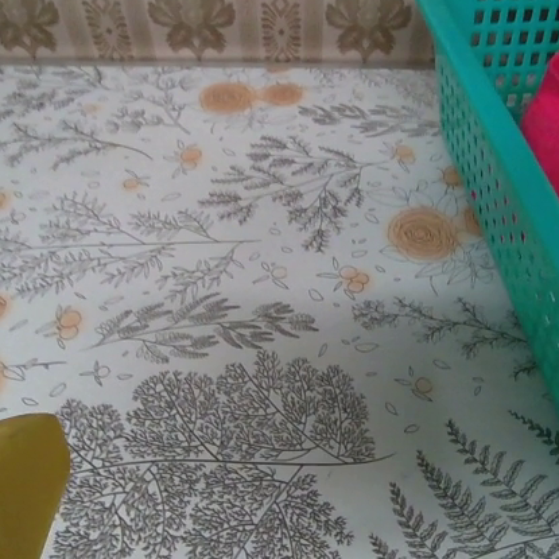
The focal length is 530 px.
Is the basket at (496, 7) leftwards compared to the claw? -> Nope.
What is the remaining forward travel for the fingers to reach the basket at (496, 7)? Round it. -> The basket at (496, 7) is 28 centimeters ahead.
